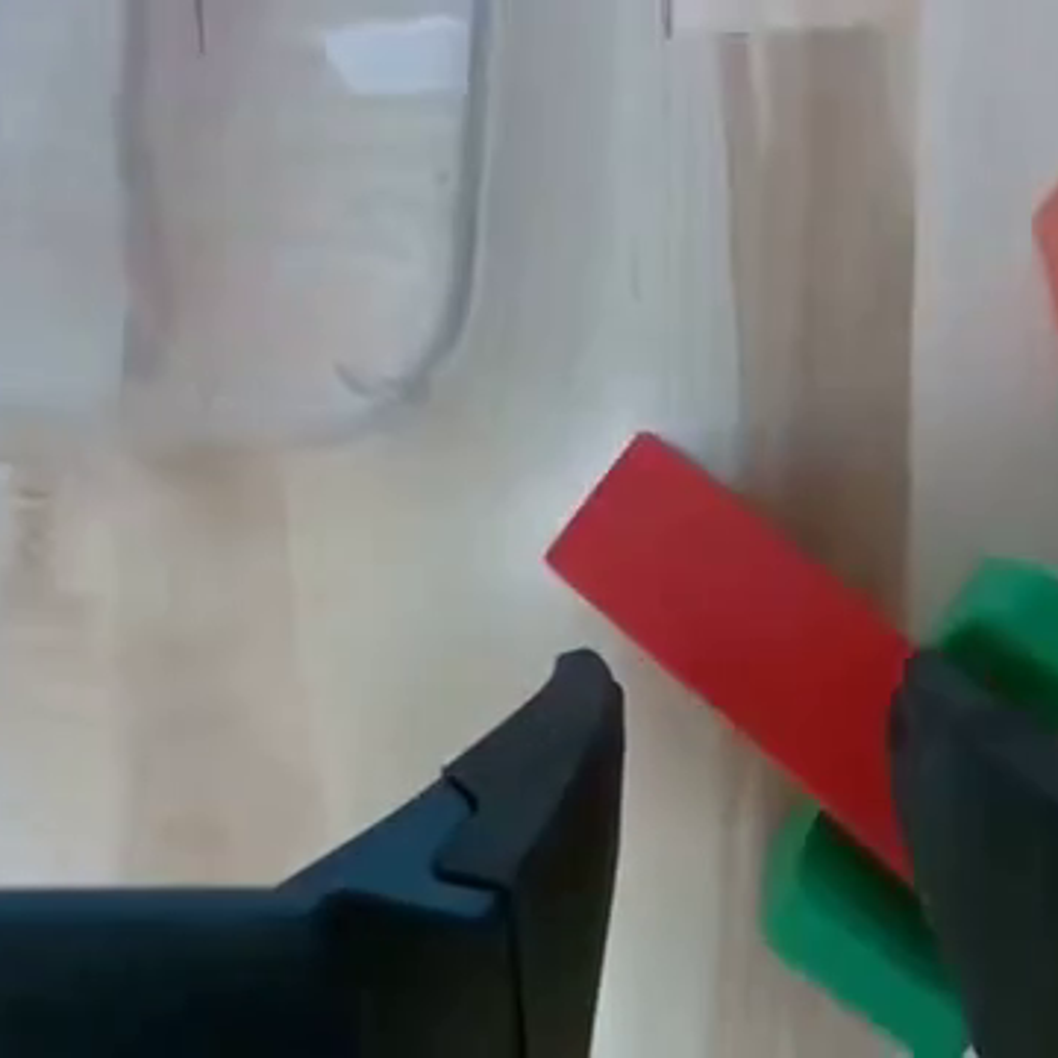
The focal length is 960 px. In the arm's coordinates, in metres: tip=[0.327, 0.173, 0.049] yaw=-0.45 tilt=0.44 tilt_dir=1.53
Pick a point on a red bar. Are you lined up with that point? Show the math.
Red bar: at (742, 648)
Spot straight below the gripper: (762, 692)
Gap right in the picture ≈ -0.003 m
Gap up in the picture ≈ 0.006 m
Picture right, in the arm's axes = (cos(yaw), sin(yaw)) = (cos(-0.45), sin(-0.45)) = (0.900, -0.435)
Picture up, in the arm's axes = (-sin(yaw), cos(yaw)) = (0.435, 0.900)
Move = gap right · picture right + gap up · picture up = -0.003 · (0.900, -0.435) + 0.006 · (0.435, 0.900) = (0.000, 0.007) m
Goal = tip + move = (0.327, 0.173) + (0.000, 0.007) = (0.327, 0.180) m
Length of the move = √(0.000² + 0.007²) = 0.007 m
Lined up (within 0.02 m)? 0.007 < 0.02, so yes
